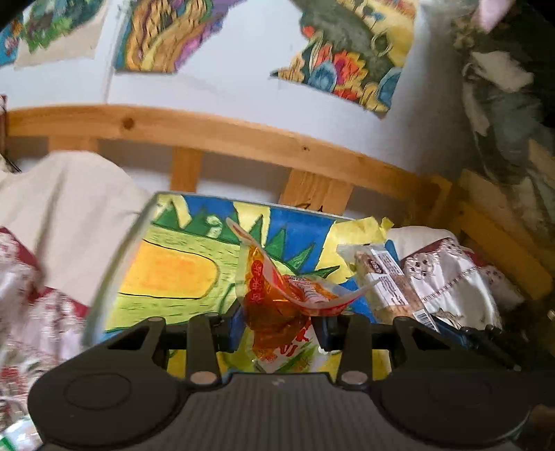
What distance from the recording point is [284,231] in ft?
1.23

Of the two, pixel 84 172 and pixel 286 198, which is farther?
pixel 286 198

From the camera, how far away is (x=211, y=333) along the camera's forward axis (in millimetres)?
85

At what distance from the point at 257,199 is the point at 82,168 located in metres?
0.30

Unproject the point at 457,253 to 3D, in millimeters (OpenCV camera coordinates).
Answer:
(264, 19, 317)

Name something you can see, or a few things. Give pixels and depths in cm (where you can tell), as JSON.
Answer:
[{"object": "biscuit pack", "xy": [389, 284], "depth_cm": 19.7}, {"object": "cream pillow", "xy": [69, 207], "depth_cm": 27.1}, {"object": "crinkled orange-red snack bag", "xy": [278, 295]}, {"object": "grey tray", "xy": [114, 264], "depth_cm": 25.5}, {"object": "wooden bed rail", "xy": [243, 135], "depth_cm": 36.4}]

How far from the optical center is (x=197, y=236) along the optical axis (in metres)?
0.34

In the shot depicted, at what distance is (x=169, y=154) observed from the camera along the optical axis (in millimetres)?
369

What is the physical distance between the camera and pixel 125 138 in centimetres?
33.0

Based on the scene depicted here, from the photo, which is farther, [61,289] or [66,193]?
[66,193]

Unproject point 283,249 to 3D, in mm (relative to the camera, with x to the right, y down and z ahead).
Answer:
(6, 12, 359)

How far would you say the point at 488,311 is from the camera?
0.24m

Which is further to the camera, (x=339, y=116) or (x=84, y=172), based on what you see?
(x=339, y=116)

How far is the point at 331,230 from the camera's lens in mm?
387

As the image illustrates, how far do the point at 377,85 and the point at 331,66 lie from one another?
10.1 cm

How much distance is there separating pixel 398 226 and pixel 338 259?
0.24 meters

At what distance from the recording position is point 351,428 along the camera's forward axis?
41mm

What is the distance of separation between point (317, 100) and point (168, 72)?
0.889ft
